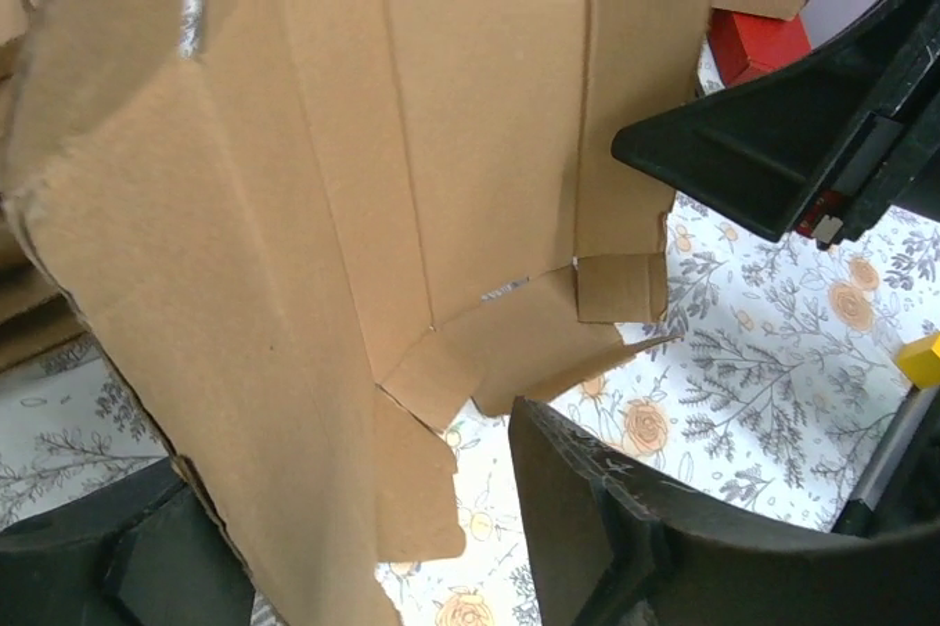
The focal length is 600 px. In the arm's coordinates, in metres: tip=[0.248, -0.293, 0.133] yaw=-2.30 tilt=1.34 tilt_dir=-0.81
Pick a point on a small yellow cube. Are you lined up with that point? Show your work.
Small yellow cube: at (933, 360)
Where the gripper would land if lowered vertically: (310, 503)
Error right in the picture ≈ 0.404 m
Error up in the picture ≈ 0.110 m
Picture right, in the arm's axes = (cos(yaw), sin(yaw)) = (cos(-2.30), sin(-2.30)) = (-0.666, -0.746)
Picture up, in the arm's axes = (-sin(yaw), cos(yaw)) = (0.746, -0.666)
Move = error right * picture right + error up * picture up = 0.404 * (-0.666, -0.746) + 0.110 * (0.746, -0.666) = (-0.187, -0.375) m
Target = tip + move = (0.248, -0.293) + (-0.187, -0.375) = (0.061, -0.668) m
Length of the move = sqrt((-0.187)^2 + (-0.375)^2) = 0.419 m
Lined up (within 0.02 m)? 0.419 >= 0.02, so no
